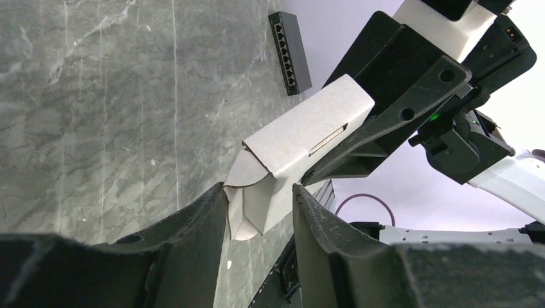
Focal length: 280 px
point [290, 127] distance to camera: 147 mm.
Distance (point [299, 56], point [462, 240]): 443 mm.
measured depth of point [299, 56]: 586 mm.
range to point [389, 271]: 37 mm.
farther from lens, point [64, 15] or point [462, 240]: Point [462, 240].
Euclidean point [389, 271]–point [64, 15]: 262 mm.
measured distance point [263, 108] to point [290, 127]: 327 mm.
point [263, 108] distance from viewpoint: 467 mm.
